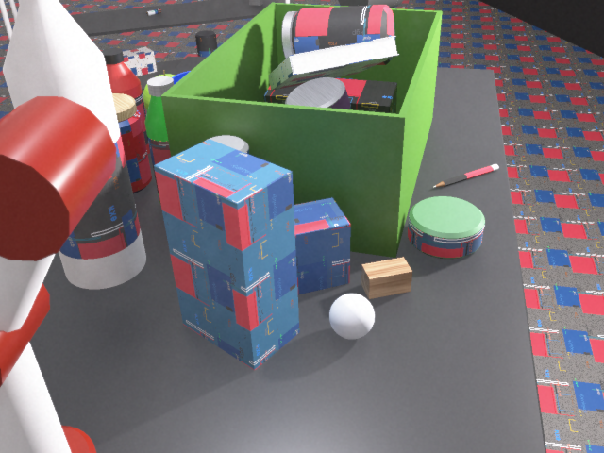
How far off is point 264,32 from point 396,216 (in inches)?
16.33

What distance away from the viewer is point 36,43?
542mm

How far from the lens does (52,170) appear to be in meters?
0.283

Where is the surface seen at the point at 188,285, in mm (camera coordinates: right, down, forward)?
(-104, 54, 580)

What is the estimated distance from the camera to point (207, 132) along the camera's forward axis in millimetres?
681

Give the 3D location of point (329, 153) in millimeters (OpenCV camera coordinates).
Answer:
(29, -76, 654)

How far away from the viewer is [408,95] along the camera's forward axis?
0.654 m

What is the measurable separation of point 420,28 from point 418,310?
1.578 feet

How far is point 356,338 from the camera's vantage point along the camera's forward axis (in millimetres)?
586

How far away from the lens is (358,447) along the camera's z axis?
19.65 inches

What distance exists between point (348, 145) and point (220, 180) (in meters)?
0.188

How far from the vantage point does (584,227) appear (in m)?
2.110

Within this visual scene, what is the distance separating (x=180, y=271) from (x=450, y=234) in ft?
0.959

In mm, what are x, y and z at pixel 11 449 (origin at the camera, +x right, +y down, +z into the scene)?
(-187, 144, 410)

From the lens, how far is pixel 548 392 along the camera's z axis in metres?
1.534

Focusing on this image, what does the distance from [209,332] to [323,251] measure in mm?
138

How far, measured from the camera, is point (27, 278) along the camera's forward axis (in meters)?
0.335
